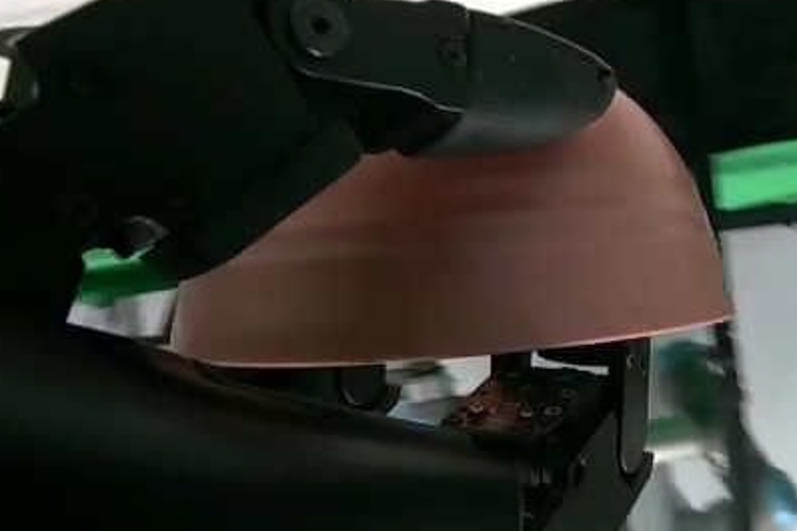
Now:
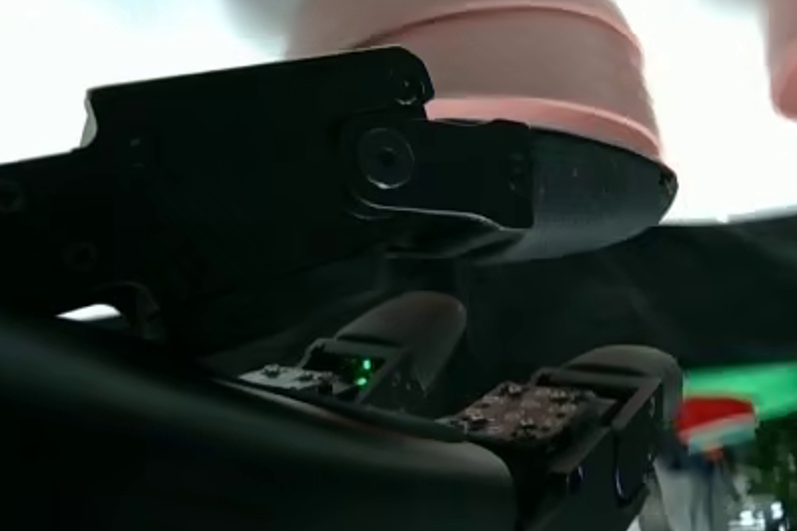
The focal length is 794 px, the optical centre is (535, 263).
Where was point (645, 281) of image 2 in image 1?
out of view
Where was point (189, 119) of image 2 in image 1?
on the gripper
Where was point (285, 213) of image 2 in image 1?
on the gripper
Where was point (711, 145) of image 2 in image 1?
out of view
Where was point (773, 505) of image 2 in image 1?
out of view
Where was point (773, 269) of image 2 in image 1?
out of view
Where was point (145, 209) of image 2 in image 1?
on the gripper
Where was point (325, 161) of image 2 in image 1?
on the gripper
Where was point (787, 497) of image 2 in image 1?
out of view
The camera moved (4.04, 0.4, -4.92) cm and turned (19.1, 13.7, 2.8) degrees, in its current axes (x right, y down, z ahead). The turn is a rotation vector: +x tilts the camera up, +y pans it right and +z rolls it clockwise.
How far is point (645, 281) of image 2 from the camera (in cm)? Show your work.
In image 1: out of view, so can't triangulate
Estimated depth ≈ 83.7 cm
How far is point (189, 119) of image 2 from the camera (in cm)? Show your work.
In image 1: it moves with the camera, so can't triangulate
Estimated depth ≈ 7.5 cm
